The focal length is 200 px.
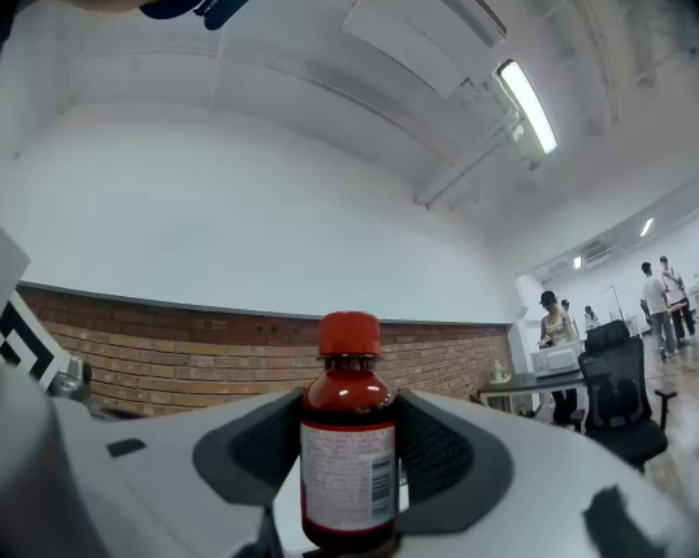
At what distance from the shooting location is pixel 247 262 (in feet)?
2.96

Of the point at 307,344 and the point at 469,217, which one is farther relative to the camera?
the point at 469,217

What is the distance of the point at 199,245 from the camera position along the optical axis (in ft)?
2.66

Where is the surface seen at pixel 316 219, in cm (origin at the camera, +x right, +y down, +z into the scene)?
(-21.2, -38.1, 123.2)

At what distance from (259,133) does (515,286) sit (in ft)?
11.78

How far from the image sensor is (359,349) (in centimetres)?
9.4

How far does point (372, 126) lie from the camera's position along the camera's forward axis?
1639 mm

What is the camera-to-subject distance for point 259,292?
0.87m

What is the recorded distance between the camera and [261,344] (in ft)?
2.96

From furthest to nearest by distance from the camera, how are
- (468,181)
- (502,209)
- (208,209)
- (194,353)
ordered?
(502,209)
(468,181)
(208,209)
(194,353)

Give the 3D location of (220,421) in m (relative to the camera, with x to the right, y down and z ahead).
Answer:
(-0.050, 0.054, 0.056)

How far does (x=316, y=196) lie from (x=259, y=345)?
103.2 centimetres

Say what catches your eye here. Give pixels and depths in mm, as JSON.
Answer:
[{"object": "bottle", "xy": [350, 447], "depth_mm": 72}]

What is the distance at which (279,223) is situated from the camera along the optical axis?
1.09 meters

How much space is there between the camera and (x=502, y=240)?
2.67m

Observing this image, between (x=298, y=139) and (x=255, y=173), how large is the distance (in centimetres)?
67.7

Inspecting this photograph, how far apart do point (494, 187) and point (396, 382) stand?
2.87 meters

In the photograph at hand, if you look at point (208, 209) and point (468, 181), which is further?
point (468, 181)
